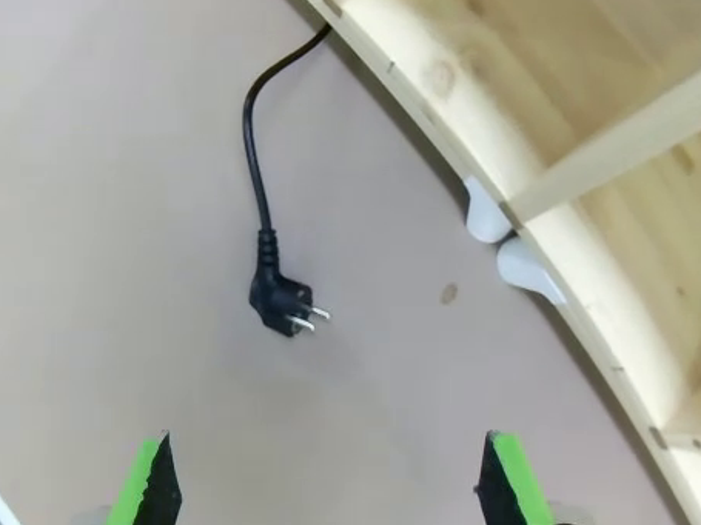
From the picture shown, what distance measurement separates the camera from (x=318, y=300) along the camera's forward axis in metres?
0.381

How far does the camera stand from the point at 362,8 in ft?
1.136

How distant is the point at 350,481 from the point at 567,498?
0.570ft

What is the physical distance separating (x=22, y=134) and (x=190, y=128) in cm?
13.5

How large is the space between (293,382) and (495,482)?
0.263 meters

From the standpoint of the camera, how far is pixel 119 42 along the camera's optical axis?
39.2cm

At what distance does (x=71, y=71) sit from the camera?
383 millimetres

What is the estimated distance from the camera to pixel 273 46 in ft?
1.336

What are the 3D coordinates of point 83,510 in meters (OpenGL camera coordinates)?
(-0.186, -0.173, -0.333)

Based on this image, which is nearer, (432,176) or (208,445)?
(208,445)

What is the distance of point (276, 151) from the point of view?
39.4 cm

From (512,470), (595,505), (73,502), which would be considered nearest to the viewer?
(512,470)

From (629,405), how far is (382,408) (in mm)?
177

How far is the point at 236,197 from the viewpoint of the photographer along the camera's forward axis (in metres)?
0.385

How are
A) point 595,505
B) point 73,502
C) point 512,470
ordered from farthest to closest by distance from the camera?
1. point 595,505
2. point 73,502
3. point 512,470

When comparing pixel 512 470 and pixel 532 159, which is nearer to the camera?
pixel 512 470

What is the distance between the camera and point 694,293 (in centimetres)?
35.0

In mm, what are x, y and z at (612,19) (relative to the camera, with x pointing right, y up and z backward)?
(201, 187, -367)

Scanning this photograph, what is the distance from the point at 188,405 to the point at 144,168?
0.171 m

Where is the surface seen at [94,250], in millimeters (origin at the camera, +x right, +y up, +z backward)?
(-179, 10, -364)

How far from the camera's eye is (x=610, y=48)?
1.202 ft

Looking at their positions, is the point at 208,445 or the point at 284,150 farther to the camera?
the point at 284,150

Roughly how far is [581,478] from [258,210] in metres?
0.318
